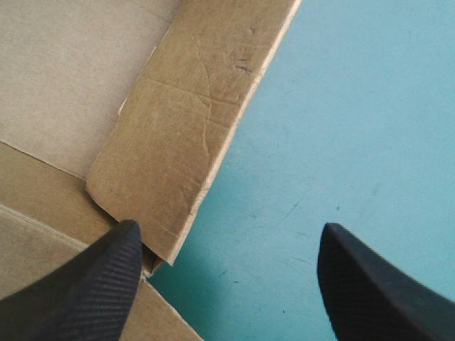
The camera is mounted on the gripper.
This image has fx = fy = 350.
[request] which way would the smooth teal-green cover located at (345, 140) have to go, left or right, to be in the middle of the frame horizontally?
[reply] left
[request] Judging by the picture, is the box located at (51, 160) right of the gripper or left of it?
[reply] left
